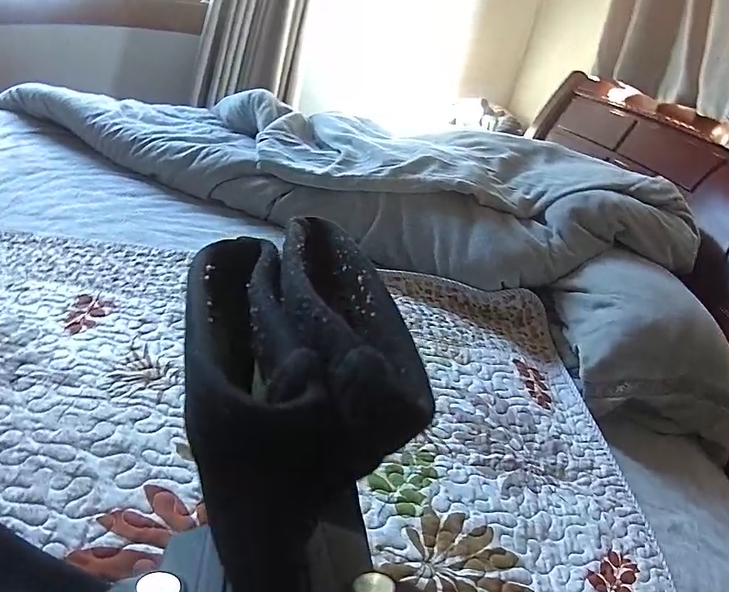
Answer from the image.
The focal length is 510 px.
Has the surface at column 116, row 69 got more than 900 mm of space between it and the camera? Yes
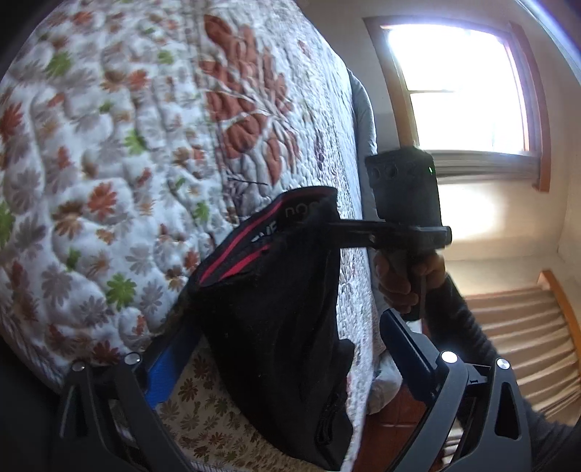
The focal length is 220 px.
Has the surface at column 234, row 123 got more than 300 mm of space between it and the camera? No
